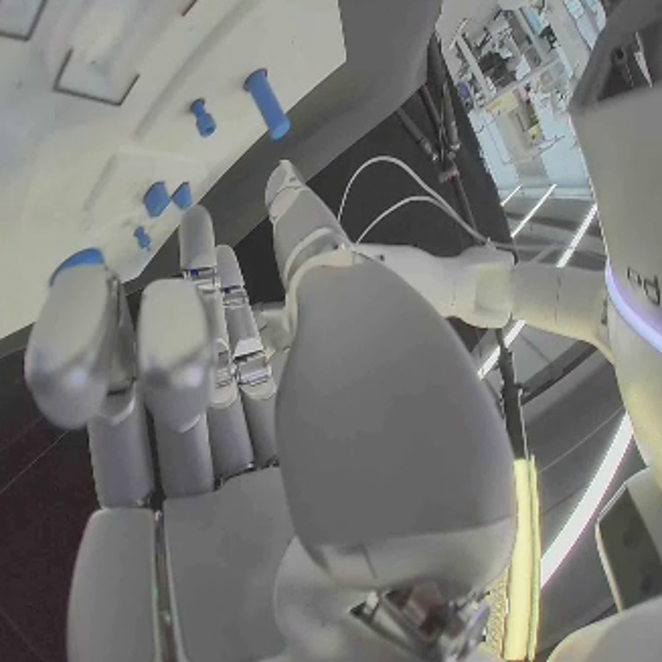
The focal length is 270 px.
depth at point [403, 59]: 32.6 cm.
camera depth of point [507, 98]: 221.3 cm.
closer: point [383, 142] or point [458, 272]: Point [458, 272].
